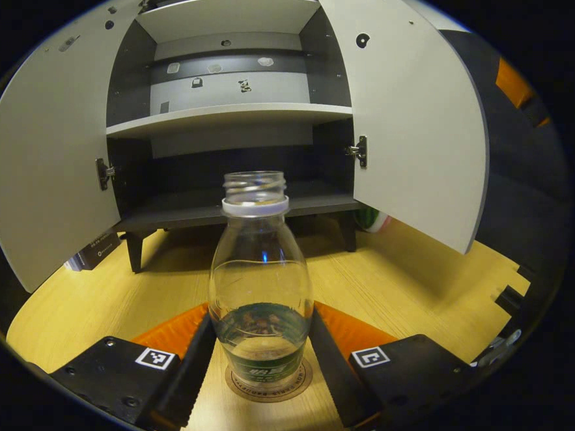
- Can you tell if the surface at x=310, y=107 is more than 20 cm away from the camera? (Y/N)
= Y.
